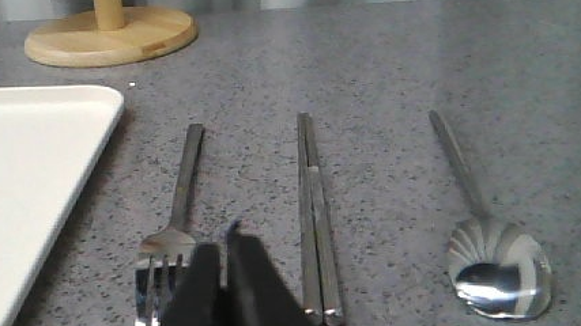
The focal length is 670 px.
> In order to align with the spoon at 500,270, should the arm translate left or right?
right
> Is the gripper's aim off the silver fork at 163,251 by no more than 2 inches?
No
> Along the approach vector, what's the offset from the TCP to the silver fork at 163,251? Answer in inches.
5.2
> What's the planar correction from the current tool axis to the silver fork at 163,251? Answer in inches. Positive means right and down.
(-1.0, 3.1)
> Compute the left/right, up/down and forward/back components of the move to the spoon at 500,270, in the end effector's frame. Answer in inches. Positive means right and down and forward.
(4.0, 3.0, 4.6)
